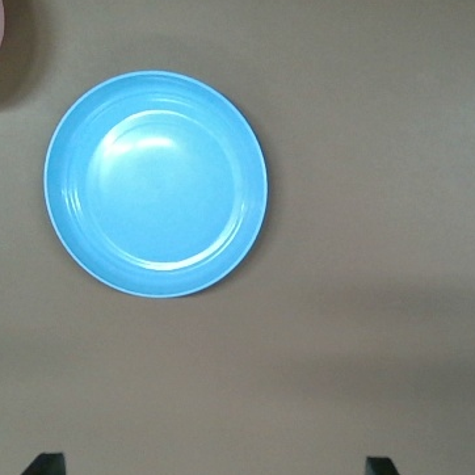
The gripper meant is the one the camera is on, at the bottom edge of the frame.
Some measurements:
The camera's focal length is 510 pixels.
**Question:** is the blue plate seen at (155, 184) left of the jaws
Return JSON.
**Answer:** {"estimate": true}

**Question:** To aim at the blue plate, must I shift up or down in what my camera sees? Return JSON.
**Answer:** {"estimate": "up"}

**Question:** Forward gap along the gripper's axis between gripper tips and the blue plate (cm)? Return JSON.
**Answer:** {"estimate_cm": 32.4}

